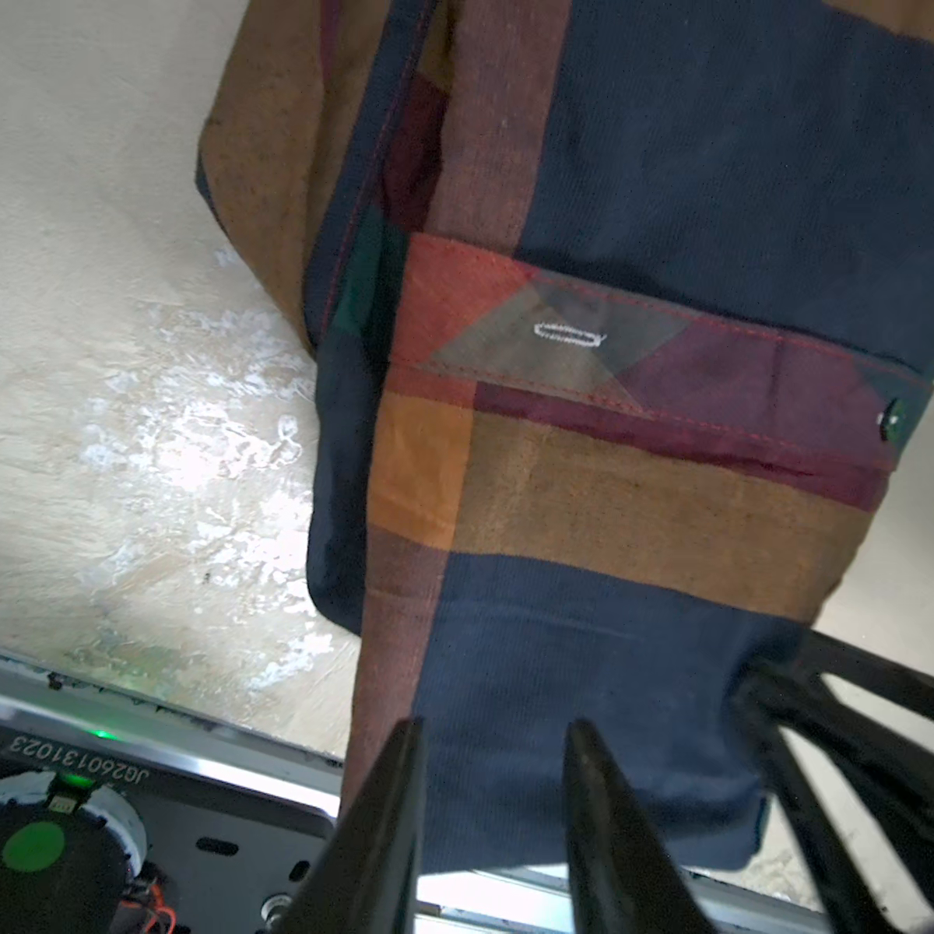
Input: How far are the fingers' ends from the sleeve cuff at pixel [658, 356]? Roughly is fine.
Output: Around 10 cm
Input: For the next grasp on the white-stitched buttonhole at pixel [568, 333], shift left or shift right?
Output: Right
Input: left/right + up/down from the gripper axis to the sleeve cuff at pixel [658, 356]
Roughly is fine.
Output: Right by 5 cm, up by 5 cm
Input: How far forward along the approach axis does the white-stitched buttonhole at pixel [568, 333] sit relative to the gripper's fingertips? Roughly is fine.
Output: Around 7 cm
